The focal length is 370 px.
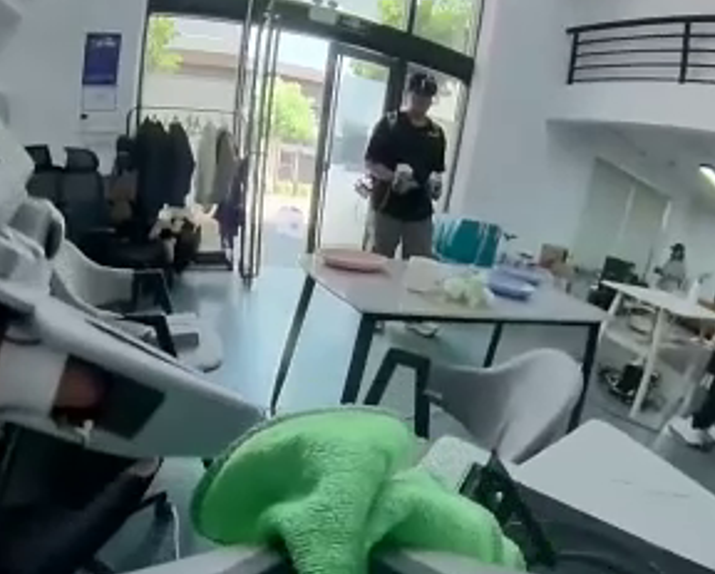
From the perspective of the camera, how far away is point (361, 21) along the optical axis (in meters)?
3.635

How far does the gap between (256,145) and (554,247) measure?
413.4 centimetres

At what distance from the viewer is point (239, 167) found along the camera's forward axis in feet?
10.720

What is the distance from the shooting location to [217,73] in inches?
130.49

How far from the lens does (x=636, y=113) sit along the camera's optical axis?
11.535 ft

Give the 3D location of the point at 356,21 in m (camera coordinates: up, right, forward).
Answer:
(2.764, 0.011, 3.616)

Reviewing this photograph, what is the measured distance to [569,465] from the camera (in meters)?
0.378

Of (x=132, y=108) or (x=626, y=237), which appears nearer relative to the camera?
(x=132, y=108)

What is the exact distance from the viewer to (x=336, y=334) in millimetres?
2594

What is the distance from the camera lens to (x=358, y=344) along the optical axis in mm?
984

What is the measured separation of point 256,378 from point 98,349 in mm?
1885

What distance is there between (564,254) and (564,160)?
1.309 metres

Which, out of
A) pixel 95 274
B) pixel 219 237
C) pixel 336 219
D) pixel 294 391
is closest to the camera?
pixel 95 274

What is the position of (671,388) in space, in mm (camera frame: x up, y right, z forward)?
(-723, 2597, 2513)

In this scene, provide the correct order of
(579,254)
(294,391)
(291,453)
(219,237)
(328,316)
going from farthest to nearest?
1. (579,254)
2. (219,237)
3. (328,316)
4. (294,391)
5. (291,453)

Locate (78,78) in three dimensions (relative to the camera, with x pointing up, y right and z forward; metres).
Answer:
(1.859, -2.280, 2.590)

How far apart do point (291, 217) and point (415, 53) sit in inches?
89.81

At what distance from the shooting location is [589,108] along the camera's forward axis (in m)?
4.047

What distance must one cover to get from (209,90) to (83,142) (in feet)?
4.075

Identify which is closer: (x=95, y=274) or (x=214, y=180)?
(x=95, y=274)

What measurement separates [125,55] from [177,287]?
6.804 feet

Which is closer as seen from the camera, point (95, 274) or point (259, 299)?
point (95, 274)

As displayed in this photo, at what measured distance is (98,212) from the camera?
2.431 meters
